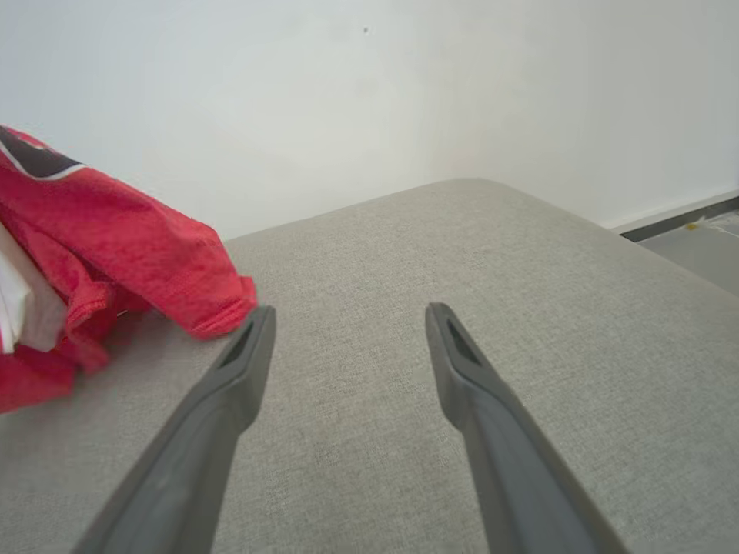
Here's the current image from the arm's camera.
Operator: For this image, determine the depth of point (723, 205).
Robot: 36.3 in
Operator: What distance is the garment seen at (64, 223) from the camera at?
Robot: 8.7 in
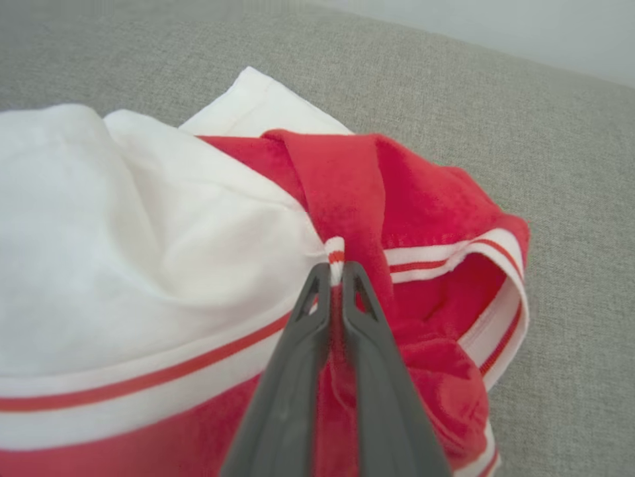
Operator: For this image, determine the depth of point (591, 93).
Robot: 8.9 in
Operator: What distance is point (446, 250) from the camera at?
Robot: 5.3 in
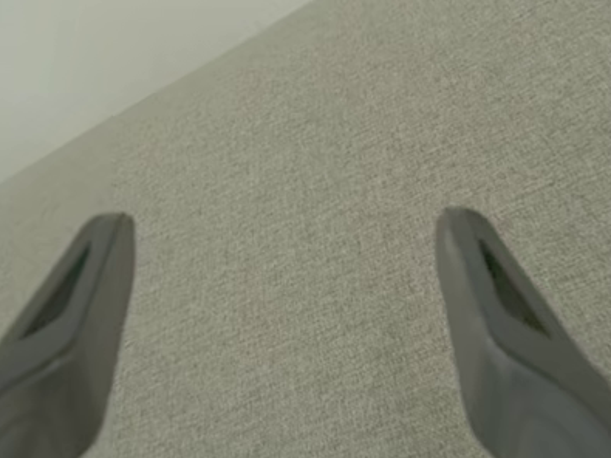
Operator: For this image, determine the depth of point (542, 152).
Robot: 9.4 in
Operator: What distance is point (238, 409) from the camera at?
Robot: 9.3 in
